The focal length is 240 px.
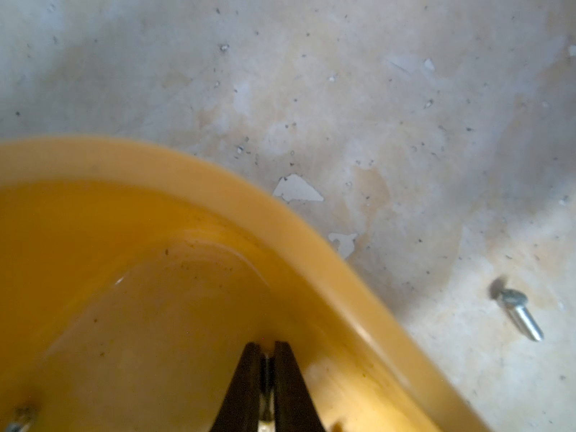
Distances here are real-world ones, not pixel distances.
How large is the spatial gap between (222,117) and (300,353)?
0.08 m

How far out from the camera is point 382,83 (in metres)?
0.09

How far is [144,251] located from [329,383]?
81 mm

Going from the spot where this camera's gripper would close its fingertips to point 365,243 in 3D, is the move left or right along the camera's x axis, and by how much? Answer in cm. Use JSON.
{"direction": "right", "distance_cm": 3.2}

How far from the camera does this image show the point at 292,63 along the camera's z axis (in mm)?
83

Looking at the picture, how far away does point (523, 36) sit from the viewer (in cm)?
8.9

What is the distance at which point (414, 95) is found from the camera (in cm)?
8.7

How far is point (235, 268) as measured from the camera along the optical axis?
8.8cm

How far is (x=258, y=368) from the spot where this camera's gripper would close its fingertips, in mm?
17

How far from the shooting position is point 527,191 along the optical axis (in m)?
0.09

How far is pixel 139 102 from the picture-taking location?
78mm

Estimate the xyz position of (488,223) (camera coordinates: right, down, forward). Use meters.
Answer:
(0.071, 0.002, 0.090)

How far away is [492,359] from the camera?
0.298 feet

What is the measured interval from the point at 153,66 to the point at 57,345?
0.10m

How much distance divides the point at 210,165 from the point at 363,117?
0.06 metres

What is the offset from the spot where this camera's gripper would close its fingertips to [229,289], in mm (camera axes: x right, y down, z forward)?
(-17, -25, -8)

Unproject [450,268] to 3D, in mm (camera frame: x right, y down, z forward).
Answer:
(58, 17, 89)

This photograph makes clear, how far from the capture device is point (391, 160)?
8.6 cm

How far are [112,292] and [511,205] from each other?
0.14 m

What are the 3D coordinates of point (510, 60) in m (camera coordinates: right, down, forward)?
(0.078, -0.051, 0.089)

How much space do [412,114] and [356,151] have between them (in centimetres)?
2.3
